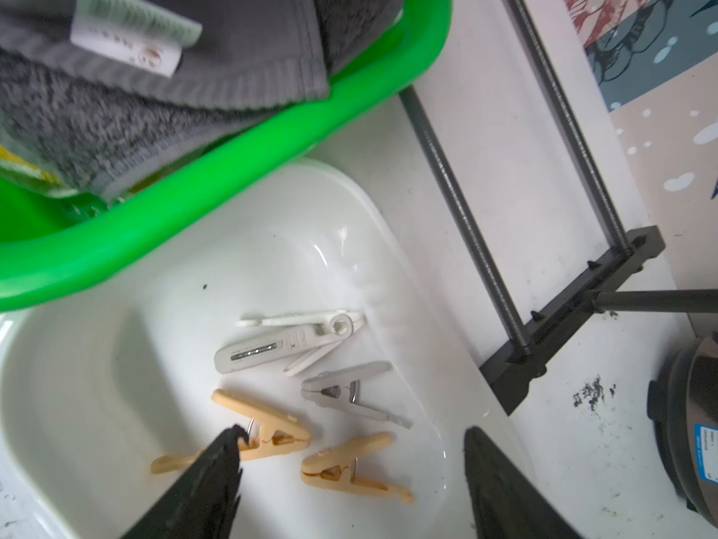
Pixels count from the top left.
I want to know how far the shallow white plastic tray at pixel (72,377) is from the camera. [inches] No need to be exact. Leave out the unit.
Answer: 5
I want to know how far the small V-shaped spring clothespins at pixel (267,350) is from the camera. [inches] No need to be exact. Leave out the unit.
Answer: 7
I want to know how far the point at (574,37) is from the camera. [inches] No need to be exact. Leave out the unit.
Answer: 15
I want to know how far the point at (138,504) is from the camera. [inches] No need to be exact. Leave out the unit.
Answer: 5
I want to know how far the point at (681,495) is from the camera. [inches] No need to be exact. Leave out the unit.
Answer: 13
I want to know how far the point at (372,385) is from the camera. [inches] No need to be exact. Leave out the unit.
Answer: 8
